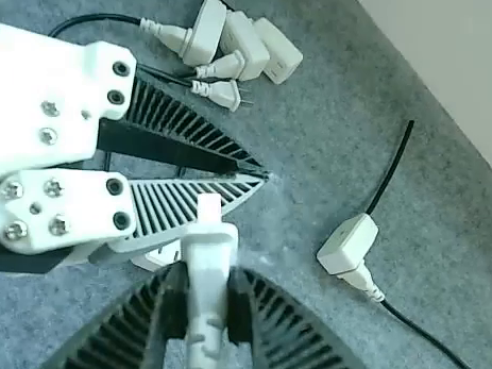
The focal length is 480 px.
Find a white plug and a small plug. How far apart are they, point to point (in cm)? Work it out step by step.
White plug: at (196, 44), depth ≈ 34.3 cm
Small plug: at (224, 91), depth ≈ 35.6 cm
Difference in the image plane ≈ 3.7 cm
Depth difference = 35.6 - 34.3 = 1.3 cm
Straight-line distance = sqrt(difference in the image plane^2 + depth difference^2) = sqrt(3.7^2 + 1.3^2) = 3.9 cm
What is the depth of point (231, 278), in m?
0.12
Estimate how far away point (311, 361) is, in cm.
9.0
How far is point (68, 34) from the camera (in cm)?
33.0
